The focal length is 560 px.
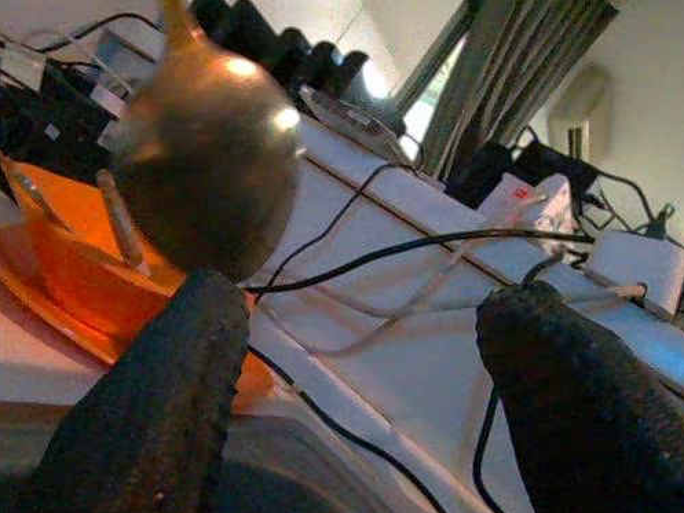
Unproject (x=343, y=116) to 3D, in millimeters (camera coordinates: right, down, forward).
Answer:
(1, -134, 530)

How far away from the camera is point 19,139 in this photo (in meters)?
0.58

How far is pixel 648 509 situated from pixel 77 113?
27.13 inches

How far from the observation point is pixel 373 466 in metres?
0.46

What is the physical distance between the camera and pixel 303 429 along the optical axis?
1.440 feet

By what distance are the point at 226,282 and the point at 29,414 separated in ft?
0.65

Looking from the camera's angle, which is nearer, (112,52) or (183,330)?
(183,330)

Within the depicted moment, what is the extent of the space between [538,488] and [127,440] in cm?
5.7

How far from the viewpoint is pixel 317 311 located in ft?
1.78

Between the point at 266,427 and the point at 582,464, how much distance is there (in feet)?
1.17

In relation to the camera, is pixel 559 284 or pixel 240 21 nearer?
pixel 559 284

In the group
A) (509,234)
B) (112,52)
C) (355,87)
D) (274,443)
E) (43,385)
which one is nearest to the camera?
(43,385)

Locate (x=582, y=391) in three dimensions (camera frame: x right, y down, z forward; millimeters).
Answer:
(32, 18, 74)

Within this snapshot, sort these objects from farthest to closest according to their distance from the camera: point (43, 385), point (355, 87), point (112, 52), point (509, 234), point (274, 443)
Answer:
point (112, 52)
point (355, 87)
point (509, 234)
point (274, 443)
point (43, 385)

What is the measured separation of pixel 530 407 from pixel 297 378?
0.45m

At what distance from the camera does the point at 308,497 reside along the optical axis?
37.2 centimetres

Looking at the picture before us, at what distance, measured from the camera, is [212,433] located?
0.07 meters

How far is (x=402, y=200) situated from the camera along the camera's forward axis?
0.52 metres

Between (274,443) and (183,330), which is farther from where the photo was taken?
(274,443)

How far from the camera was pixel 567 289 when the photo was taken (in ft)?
1.40

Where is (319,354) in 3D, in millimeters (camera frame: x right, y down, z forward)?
(-22, 95, 535)

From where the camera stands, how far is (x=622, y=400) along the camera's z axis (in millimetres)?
69

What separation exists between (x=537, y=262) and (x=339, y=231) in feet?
0.62
